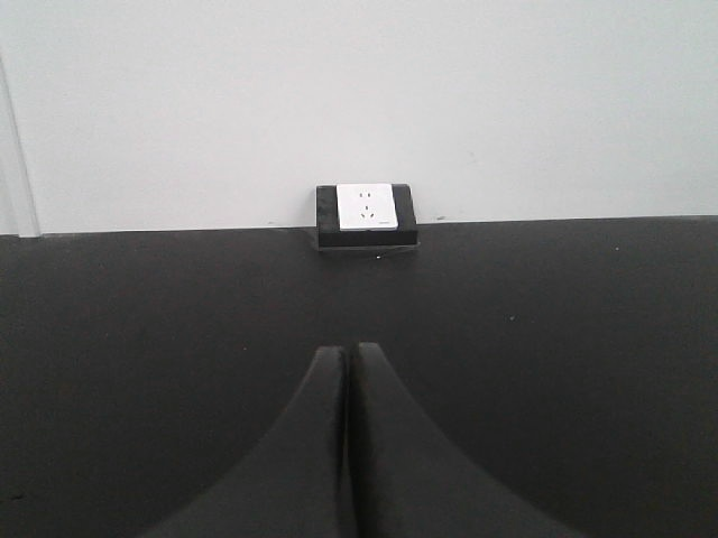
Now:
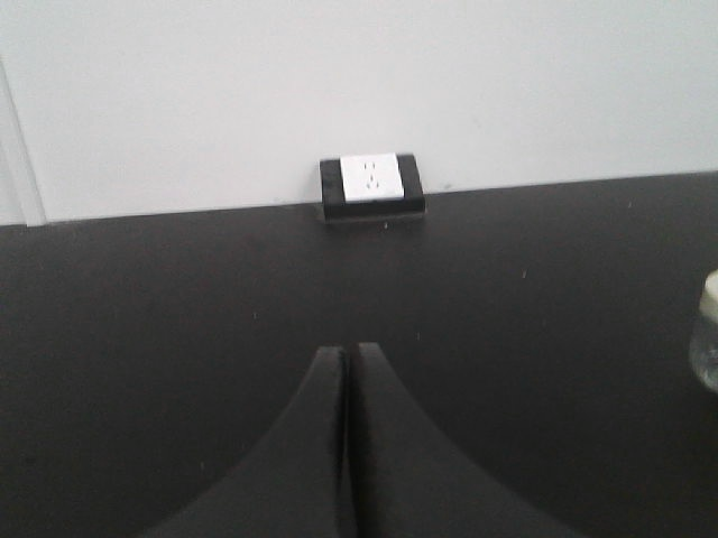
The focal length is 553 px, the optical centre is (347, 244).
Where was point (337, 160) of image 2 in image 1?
[333, 187]
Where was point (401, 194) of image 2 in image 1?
[394, 225]
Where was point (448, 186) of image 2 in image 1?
[441, 218]
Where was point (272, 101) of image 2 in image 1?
[272, 126]
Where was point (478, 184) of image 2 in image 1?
[471, 217]
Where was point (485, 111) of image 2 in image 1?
[481, 147]
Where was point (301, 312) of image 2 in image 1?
[290, 343]
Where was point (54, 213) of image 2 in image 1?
[47, 225]
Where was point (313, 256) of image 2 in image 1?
[305, 284]
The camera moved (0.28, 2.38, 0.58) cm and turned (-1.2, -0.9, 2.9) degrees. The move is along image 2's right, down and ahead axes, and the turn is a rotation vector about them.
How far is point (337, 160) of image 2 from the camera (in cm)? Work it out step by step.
In image 1: (333, 187)
Lens distortion: small
Without the rotation = (333, 187) rotated by (1.2, 0.9, -2.9) degrees = (338, 176)
Disparity in y = 176 - 160 = 16 px
Pixels from centre = 176 - 244 = -68 px
Depth = (focal length * move down - pixels from centre * move ahead) / disparity = (553 * 2.38 - (-68) * 0.58) / 16 = (1316.14 - (-39.44)) / 16 = 1355.58 / 16 = 84.7 cm
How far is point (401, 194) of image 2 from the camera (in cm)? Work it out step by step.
In image 1: (394, 225)
Lens distortion: small
Without the rotation = (394, 225) rotated by (1.2, 0.9, -2.9) degrees = (401, 211)
Disparity in y = 211 - 194 = 17 px
Pixels from centre = 211 - 244 = -33 px
Depth = (focal length * move down - pixels from centre * move ahead) / disparity = (553 * 2.38 - (-33) * 0.58) / 17 = (1316.14 - (-19.14)) / 17 = 1335.28 / 17 = 78.5 cm
